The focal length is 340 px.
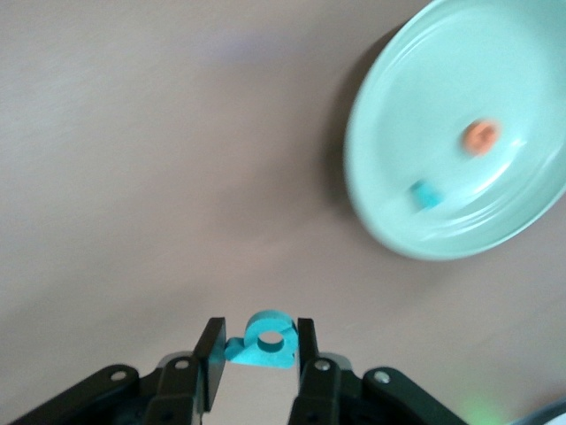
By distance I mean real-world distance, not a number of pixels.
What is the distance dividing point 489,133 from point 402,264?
0.13m

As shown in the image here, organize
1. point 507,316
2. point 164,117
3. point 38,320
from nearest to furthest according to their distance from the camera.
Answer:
point 164,117
point 38,320
point 507,316

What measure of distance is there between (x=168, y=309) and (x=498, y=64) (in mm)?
320

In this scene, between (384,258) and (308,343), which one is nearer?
(308,343)

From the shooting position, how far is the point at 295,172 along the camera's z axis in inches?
10.18

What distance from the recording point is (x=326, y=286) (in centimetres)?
30.9

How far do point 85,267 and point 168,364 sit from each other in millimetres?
186

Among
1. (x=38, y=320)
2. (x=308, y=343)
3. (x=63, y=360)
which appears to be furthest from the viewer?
(x=63, y=360)

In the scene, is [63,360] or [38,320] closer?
[38,320]

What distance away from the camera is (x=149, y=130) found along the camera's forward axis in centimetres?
23.0

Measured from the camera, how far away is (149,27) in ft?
0.68

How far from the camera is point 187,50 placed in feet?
0.70

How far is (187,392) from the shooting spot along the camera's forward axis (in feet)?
0.33

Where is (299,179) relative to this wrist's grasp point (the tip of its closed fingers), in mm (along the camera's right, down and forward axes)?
(22, -86, 98)

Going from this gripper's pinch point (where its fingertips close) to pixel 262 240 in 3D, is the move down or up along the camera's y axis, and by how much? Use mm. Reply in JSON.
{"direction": "up", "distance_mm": 38}

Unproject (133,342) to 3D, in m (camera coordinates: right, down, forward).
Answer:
(-0.134, 0.113, 0.299)

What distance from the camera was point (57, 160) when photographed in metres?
0.23

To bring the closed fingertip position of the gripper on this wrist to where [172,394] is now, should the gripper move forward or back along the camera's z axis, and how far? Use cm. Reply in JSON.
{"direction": "back", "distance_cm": 6.6}

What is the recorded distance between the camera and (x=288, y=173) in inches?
10.17

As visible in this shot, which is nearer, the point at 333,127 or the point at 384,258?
the point at 333,127

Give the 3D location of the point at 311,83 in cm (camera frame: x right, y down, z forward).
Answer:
(1.8, -8.9, 23.4)

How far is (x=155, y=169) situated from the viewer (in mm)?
242

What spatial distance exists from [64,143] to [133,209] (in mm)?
61

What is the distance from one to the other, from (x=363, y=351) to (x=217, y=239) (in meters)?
0.20

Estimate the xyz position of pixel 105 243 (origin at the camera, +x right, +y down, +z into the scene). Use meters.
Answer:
(-0.136, 0.022, 0.258)

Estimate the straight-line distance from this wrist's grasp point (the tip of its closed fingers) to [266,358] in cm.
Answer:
1.3

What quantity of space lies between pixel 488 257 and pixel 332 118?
0.21 m
